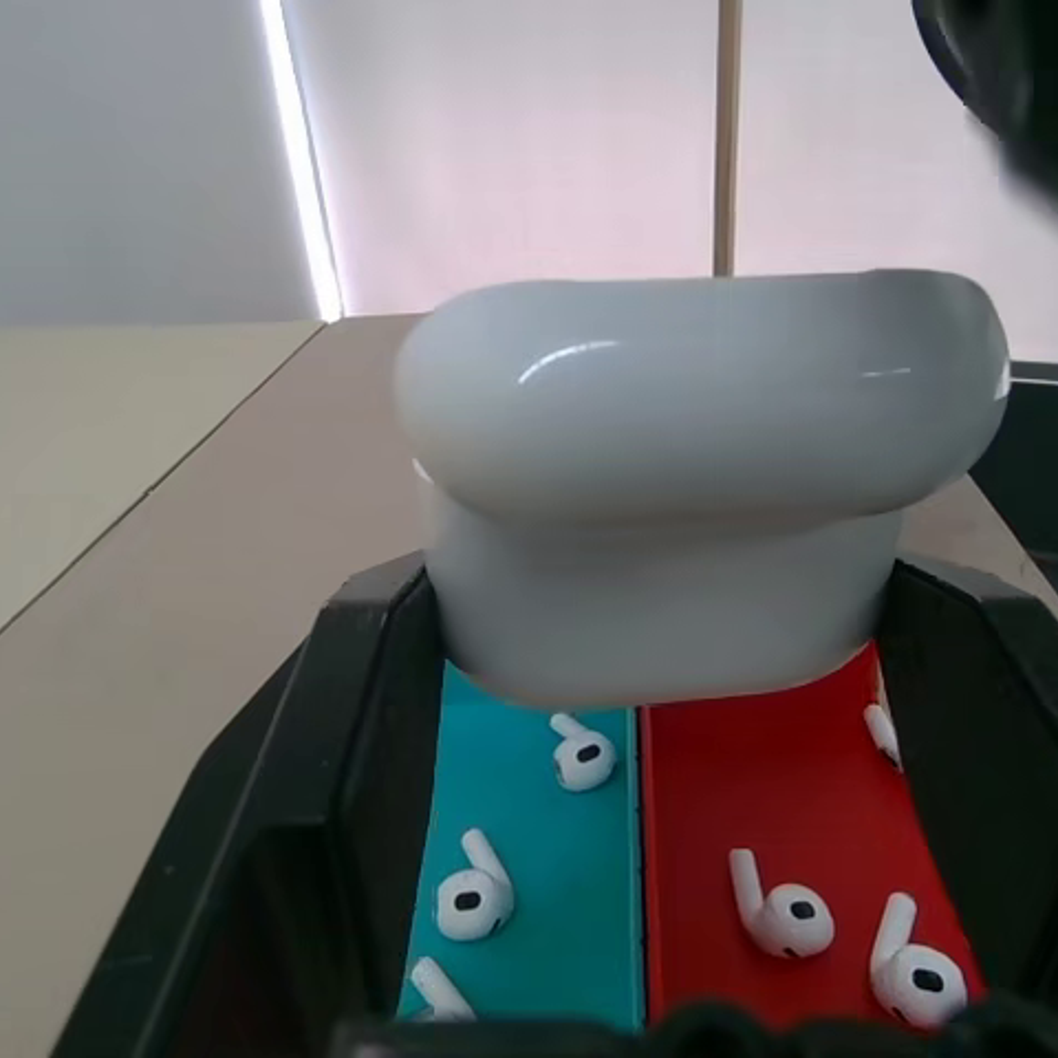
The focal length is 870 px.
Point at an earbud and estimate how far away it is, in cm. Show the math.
Position in the image: (787, 924)
Edge pixels: (732, 884), (828, 946)
Size in the image = √((828 − 732)² + (946 − 884)²) = 114 px
Real size ≈ 2.4 cm
Distance from the camera = focal length × real size ÷ size in the image = 870 × 2.4 ÷ 114 = 18.3 cm
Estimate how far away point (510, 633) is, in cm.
9.0
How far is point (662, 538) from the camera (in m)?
0.08
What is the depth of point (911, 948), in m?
0.18
